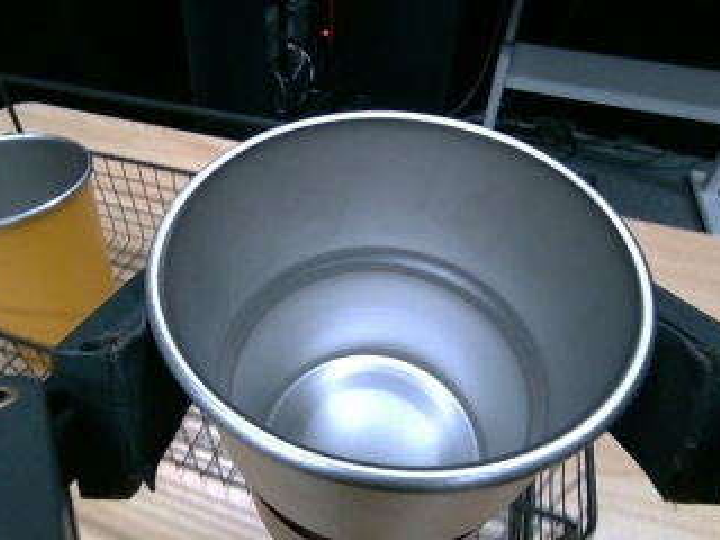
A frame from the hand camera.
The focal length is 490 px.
Prompt: the depth at point 266,399, in mm?
Response: Roughly 110 mm.

Prompt: How far does the silver steel cup at 397,313 lie from the point of view of this shot, in mm?
Response: That's 119 mm.

Prompt: What's nearer the camera in this picture, point 70,300 or the yellow cup at 12,241?
Response: The yellow cup at 12,241 sits closer.

Prompt: Guess how far point 55,160 is from the lens. Measure in mm.
Response: Close to 259 mm.

Prompt: Need depth of point 412,212 from the camera. Measure in mm.
Response: Approximately 102 mm.

Prompt: Of point 581,88 and point 82,30, is the latter farther from the camera? Write 1 for yes and 0 for no.
Response: 0

Prompt: Tell me the distance from the camera to point 516,95. Measure in mm.
Response: 1974 mm, roughly.

